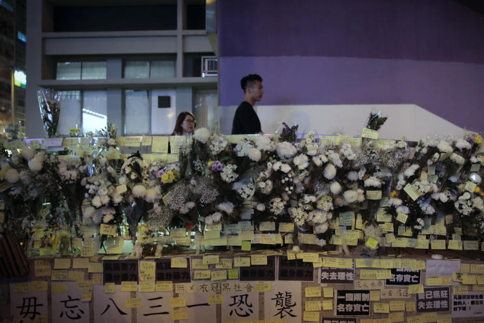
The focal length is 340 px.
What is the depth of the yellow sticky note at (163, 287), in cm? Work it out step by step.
Edges: (155, 286), (173, 286)
Real size ≈ 13.9 cm
Size in pixels = 173 - 155 = 18 px
Depth = focal length · real size / size in pixels = 340 · 13.9 / 18 = 262.6 cm
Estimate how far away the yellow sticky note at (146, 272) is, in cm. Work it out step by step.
Edges: (147, 260), (147, 281)
Real size ≈ 16.7 cm
Size in pixels = 281 - 260 = 21 px
Depth = focal length · real size / size in pixels = 340 · 16.7 / 21 = 270.4 cm
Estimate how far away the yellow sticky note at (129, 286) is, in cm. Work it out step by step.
Edges: (121, 286), (137, 286)
Real size ≈ 13.3 cm
Size in pixels = 137 - 121 = 16 px
Depth = focal length · real size / size in pixels = 340 · 13.3 / 16 = 282.6 cm
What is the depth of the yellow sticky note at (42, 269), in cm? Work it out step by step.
Edges: (33, 268), (51, 268)
Real size ≈ 14.3 cm
Size in pixels = 51 - 33 = 18 px
Depth = focal length · real size / size in pixels = 340 · 14.3 / 18 = 270.1 cm
